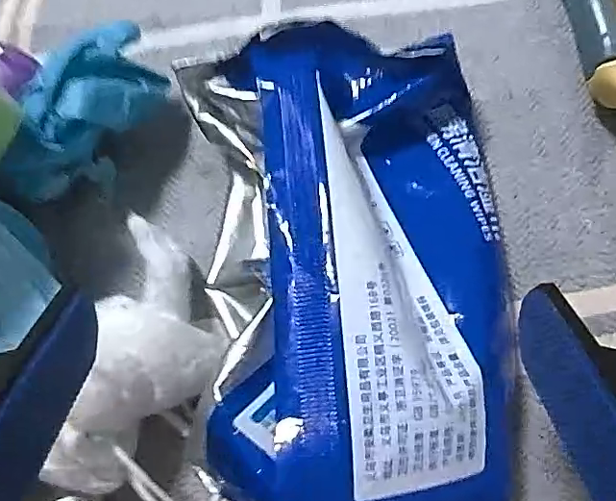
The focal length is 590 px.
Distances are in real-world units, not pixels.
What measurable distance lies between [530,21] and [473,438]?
14.7 cm

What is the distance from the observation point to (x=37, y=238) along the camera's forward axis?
0.648ft

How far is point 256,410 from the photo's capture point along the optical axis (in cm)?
14.0

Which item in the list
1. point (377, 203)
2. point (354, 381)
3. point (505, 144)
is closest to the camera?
point (354, 381)

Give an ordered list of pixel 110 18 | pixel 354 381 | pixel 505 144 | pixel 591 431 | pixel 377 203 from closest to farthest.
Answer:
pixel 591 431
pixel 354 381
pixel 377 203
pixel 505 144
pixel 110 18

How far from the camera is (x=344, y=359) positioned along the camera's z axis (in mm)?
134

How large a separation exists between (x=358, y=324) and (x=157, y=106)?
0.126m

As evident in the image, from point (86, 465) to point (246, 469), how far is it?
53 millimetres

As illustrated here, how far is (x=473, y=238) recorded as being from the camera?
16.1cm

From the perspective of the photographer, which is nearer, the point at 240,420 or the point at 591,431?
the point at 591,431

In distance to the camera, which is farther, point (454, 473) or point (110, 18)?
point (110, 18)

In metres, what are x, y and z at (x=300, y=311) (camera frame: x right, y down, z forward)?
(-0.002, 0.014, 0.140)

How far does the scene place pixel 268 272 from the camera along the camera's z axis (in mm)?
148

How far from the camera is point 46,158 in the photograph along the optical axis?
185 mm

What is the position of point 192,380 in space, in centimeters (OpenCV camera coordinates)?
(-3.4, 3.9, 17.1)

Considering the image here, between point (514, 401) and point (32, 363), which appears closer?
point (32, 363)

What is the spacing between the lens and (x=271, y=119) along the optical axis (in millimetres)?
159

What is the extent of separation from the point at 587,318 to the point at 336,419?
90 millimetres

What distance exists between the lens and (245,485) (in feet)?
0.446

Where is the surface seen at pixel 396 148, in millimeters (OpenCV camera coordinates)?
(26, -29, 168)

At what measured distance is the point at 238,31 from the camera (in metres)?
0.216

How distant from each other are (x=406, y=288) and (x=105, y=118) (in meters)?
0.110

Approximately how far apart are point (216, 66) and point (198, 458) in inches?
4.97
